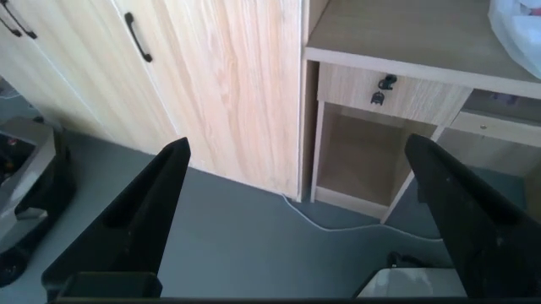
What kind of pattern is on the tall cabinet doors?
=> They have a light wood-grain pattern.
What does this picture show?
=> A gripper's two black fingers are held above a grey floor, facing light wooden cabinet doors and a desk with a small drawer and an open compartment.
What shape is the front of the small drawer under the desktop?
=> The drawer front is rectangular.
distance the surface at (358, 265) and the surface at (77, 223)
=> 41.7 in.
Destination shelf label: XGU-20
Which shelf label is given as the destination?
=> The destination shelf label is XGU-20.
